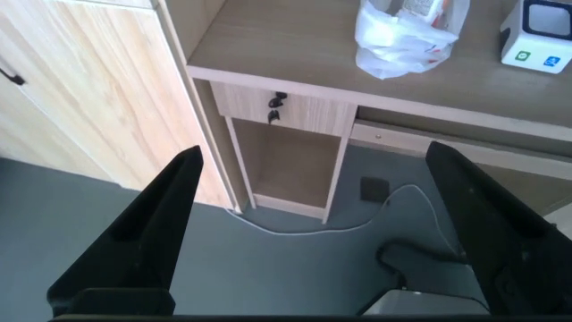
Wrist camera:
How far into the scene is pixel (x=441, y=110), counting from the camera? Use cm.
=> From the viewpoint of this photo, pixel (x=441, y=110) is 49.7 centimeters away.
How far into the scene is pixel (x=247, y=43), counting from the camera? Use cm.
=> From the viewpoint of this photo, pixel (x=247, y=43) is 57.5 centimeters away.
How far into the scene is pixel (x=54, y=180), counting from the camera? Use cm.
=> From the viewpoint of this photo, pixel (x=54, y=180) is 120.3 centimeters away.
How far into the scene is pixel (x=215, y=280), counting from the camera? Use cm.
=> From the viewpoint of this photo, pixel (x=215, y=280) is 103.4 centimeters away.
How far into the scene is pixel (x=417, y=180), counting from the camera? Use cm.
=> From the viewpoint of this photo, pixel (x=417, y=180) is 122.7 centimeters away.
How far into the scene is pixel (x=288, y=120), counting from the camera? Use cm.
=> From the viewpoint of this photo, pixel (x=288, y=120) is 62.7 centimeters away.
